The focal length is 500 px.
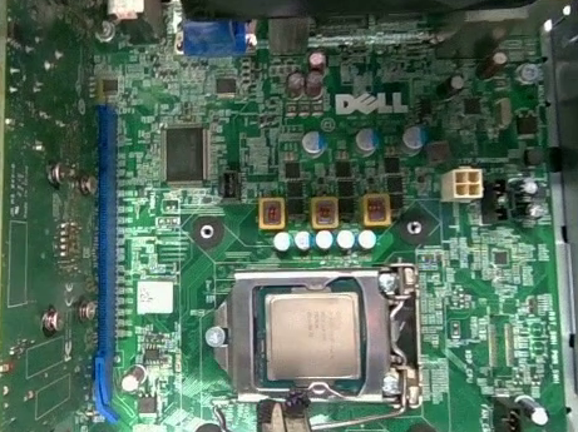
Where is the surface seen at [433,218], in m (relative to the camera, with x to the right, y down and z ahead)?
(0.051, 0.001, 0.184)

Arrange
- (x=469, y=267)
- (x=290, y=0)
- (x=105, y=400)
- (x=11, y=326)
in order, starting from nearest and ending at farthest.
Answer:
(x=11, y=326) → (x=290, y=0) → (x=105, y=400) → (x=469, y=267)

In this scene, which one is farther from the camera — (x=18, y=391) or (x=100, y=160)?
(x=100, y=160)

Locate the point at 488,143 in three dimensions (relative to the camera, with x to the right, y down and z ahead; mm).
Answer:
(72, -26, 187)

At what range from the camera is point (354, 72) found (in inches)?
7.39

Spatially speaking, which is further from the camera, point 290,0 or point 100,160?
point 100,160

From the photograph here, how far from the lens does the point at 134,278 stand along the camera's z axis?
0.179 meters

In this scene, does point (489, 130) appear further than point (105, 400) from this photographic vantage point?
Yes

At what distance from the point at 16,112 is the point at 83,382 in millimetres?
87

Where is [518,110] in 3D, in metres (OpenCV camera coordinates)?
(0.083, -0.039, 0.188)

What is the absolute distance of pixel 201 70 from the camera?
186mm

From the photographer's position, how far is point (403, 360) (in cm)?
17.7

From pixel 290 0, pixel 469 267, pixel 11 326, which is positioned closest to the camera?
pixel 11 326

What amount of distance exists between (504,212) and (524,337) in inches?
1.79

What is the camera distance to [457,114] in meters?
0.187

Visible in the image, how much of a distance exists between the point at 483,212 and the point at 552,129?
0.150ft

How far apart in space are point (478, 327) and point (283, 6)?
4.99 inches

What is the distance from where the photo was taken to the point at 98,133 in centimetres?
17.0

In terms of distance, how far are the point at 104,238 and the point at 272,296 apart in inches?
2.47

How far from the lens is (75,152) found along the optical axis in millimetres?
150

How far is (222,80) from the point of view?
0.185 m

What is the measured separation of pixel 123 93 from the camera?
18.4cm

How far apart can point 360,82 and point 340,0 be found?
5.3cm
